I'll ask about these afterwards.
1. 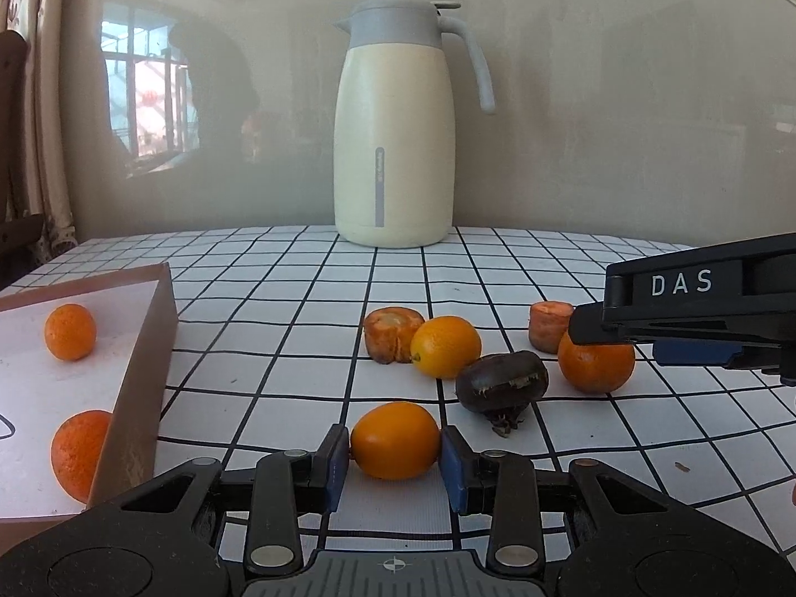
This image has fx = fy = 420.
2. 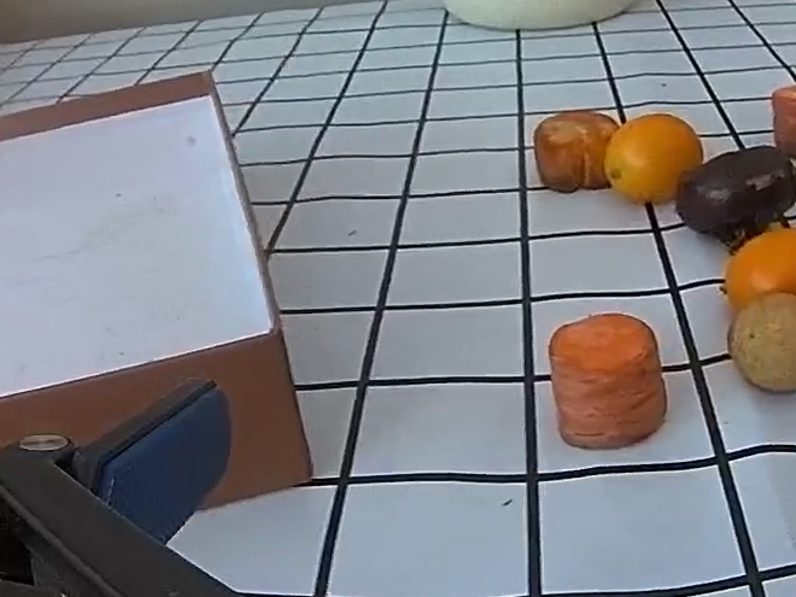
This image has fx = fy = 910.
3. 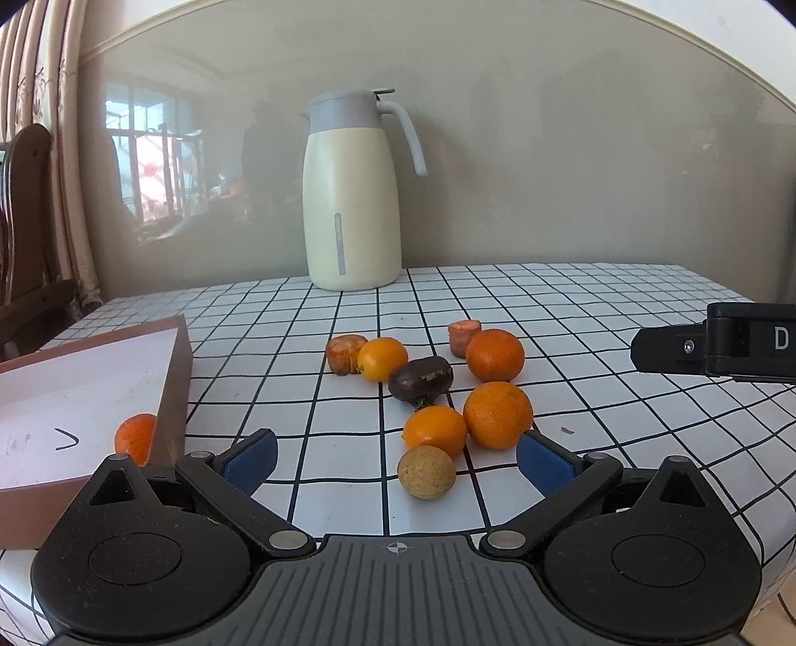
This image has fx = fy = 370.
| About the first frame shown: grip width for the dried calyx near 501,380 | 0.038 m |
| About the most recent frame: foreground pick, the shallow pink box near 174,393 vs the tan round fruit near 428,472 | the tan round fruit |
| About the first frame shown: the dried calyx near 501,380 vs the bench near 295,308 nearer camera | the dried calyx |
